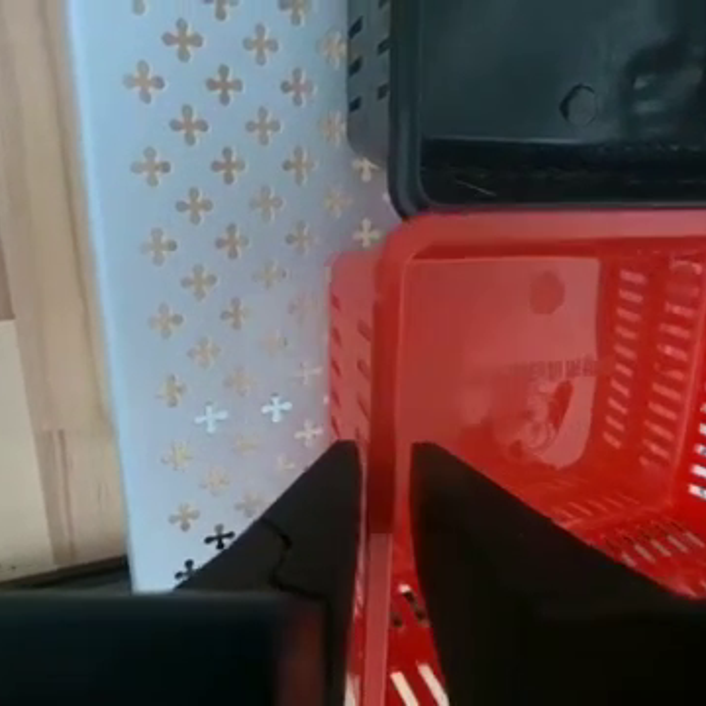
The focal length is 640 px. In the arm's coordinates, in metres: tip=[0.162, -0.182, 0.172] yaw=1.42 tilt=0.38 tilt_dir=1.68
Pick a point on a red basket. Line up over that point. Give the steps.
Red basket: at (673, 363)
Where the gripper would land: (304, 383)
Error right in the picture ≈ 0.120 m
Error up in the picture ≈ -0.006 m (measured in the arm's xy plane; from this camera angle, the point appears above the landing spot)
Picture right, in the arm's axes = (cos(yaw), sin(yaw)) = (cos(1.42), sin(1.42)) = (0.150, 0.989)
Picture up, in the arm's axes = (-sin(yaw), cos(yaw)) = (-0.989, 0.150)
Move = error right * picture right + error up * picture up = 0.120 * (0.150, 0.989) + (-0.006) * (-0.989, 0.150) = (0.024, 0.118) m
New position = tip + move = (0.162, -0.182) + (0.024, 0.118) = (0.186, -0.064) m
Length of the move = sqrt(0.024^2 + 0.118^2) = 0.120 m
Lined up before moving (within 0.02 m)? 0.120 >= 0.02, so no
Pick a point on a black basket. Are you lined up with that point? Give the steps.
Black basket: at (532, 100)
Where the gripper would land: (304, 383)
Error right in the picture ≈ 0.062 m
Error up in the picture ≈ 0.067 m
Picture right, in the arm's axes = (cos(yaw), sin(yaw)) = (cos(1.42), sin(1.42)) = (0.150, 0.989)
Picture up, in the arm's axes = (-sin(yaw), cos(yaw)) = (-0.989, 0.150)
Move = error right * picture right + error up * picture up = 0.062 * (0.150, 0.989) + 0.067 * (-0.989, 0.150) = (-0.057, 0.071) m
New position = tip + move = (0.162, -0.182) + (-0.057, 0.071) = (0.105, -0.111) m
Length of the move = sqrt((-0.057)^2 + 0.071^2) = 0.091 m
Lined up (within 0.02 m)? 0.091 >= 0.02, so no
